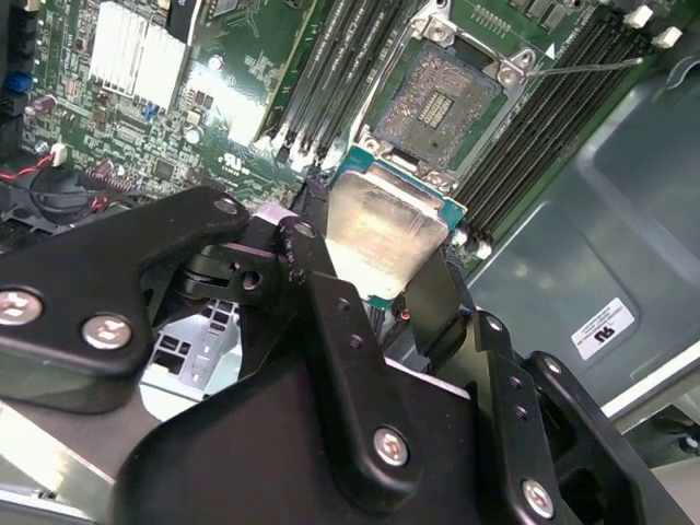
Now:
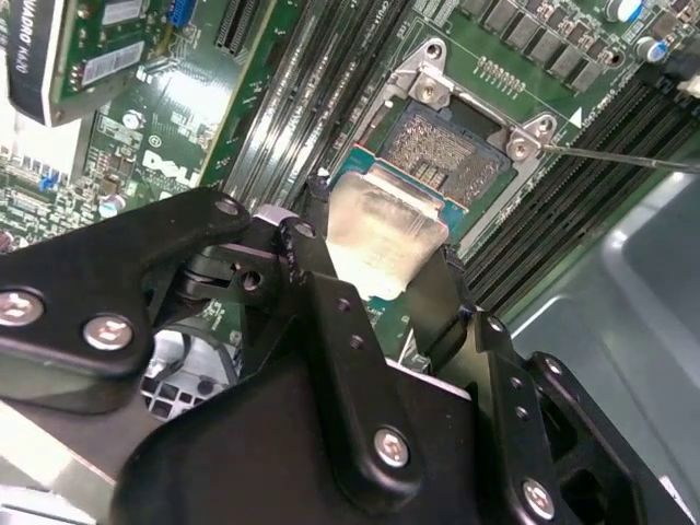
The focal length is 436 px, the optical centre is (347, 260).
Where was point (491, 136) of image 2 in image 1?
[486, 67]
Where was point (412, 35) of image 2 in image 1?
out of view
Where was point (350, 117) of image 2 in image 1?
[379, 55]
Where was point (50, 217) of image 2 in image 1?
[144, 146]
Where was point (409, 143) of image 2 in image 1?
[424, 75]
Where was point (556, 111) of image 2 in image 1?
[534, 46]
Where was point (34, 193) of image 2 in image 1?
[134, 126]
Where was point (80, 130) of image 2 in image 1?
[177, 70]
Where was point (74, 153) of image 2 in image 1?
[171, 89]
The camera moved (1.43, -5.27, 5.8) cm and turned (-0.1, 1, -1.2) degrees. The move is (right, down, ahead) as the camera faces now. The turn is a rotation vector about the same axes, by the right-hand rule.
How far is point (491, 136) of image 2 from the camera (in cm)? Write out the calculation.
In image 1: (486, 67)
Lens distortion: small
Corrected for the turn = (486, 67) rotated by (0.1, -1, 1.2) degrees = (482, 70)
Parallax in y = 70 - 136 = -66 px
Pixels from centre = 70 - 260 = -190 px
Depth = (focal length × move down - pixels from centre × move ahead) / parallax = (436 × (-5.27) - (-190) × 5.8) / (-66) = (-2297.72 - (-1102)) / (-66) = -1195.72 / (-66) = 18.1 cm
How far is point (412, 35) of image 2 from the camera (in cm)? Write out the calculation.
In image 1: out of view, so can't triangulate
Depth ≈ 15.8 cm
